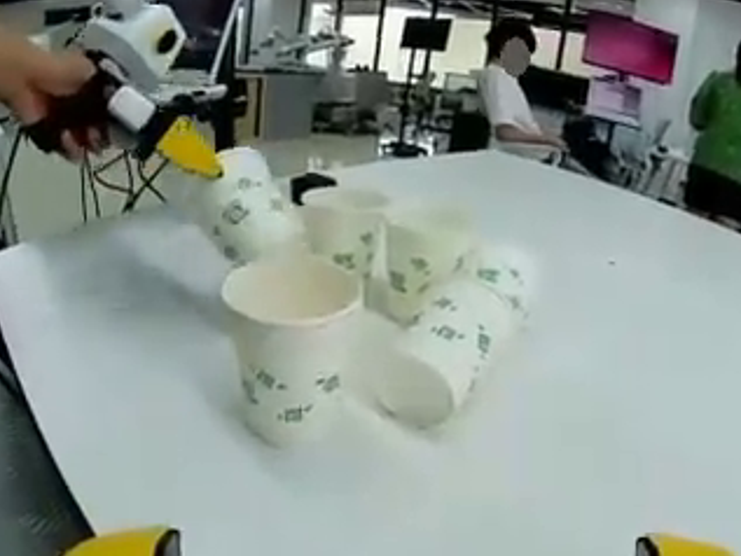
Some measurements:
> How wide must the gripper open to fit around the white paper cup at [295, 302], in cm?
6.1 centimeters.
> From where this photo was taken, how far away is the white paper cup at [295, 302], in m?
0.292 meters.
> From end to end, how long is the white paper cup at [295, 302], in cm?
10.4 centimeters.
